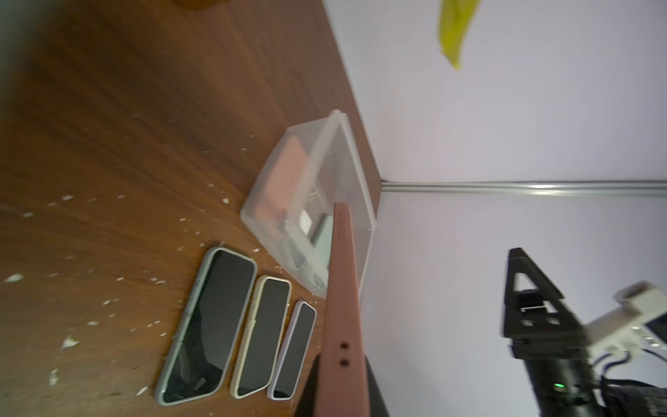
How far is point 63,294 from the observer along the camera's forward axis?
0.168 meters

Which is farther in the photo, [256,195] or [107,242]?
[256,195]

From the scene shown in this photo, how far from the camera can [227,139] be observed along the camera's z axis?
291mm

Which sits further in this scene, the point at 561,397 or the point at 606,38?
the point at 606,38

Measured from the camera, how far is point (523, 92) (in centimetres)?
52.9

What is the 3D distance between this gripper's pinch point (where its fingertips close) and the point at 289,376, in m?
0.402

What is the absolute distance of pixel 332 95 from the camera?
1.802 ft

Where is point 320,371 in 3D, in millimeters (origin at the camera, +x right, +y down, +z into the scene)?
(-4, 39, 65)

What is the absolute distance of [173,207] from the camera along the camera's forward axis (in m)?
0.235

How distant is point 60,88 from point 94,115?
0.068 feet

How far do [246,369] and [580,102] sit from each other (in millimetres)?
823

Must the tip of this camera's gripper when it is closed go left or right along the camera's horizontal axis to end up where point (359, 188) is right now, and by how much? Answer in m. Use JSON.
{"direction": "right", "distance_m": 0.054}

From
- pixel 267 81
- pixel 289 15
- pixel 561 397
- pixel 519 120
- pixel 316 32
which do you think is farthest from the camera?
pixel 519 120

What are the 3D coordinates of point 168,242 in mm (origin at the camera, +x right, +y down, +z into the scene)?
(-165, 19, 233)

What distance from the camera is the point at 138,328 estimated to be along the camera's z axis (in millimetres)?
213

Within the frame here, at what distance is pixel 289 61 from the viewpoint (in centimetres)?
39.6

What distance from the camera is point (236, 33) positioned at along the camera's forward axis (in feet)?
0.966

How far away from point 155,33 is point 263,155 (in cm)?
16.3

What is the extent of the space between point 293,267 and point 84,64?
316 mm

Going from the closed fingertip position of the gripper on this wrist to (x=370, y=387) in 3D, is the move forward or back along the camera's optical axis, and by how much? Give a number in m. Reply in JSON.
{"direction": "back", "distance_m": 0.025}

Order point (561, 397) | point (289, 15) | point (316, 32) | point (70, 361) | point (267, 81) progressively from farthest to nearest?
point (316, 32), point (289, 15), point (267, 81), point (561, 397), point (70, 361)

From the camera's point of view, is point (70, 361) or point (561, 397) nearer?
point (70, 361)

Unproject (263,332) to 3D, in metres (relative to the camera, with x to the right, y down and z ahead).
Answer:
(-0.106, 0.155, 0.354)

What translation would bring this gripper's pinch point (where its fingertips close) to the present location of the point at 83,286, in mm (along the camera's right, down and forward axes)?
(-191, -5, 82)

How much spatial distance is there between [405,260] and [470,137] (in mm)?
414

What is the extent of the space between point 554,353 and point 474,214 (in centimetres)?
62.6

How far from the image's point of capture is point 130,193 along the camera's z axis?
0.202m
